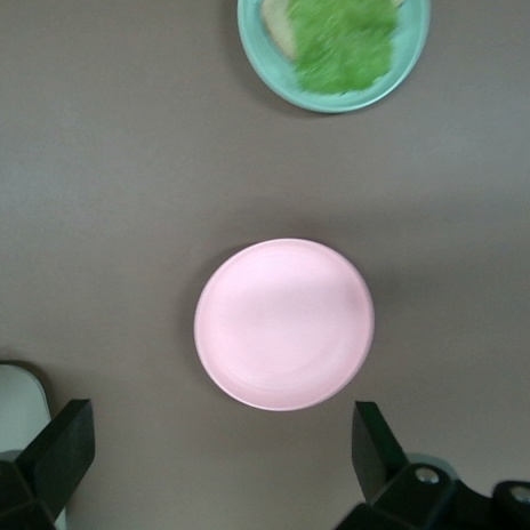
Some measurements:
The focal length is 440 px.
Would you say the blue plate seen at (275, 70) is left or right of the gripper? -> right
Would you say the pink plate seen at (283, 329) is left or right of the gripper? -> right
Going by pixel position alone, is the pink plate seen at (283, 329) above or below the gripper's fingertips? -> above
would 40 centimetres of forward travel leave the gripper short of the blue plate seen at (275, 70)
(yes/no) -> no
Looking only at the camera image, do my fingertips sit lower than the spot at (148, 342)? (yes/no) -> yes
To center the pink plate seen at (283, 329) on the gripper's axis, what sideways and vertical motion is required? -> 4.9 centimetres right and 4.8 centimetres down
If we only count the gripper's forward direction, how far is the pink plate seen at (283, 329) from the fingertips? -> about 34.8 centimetres
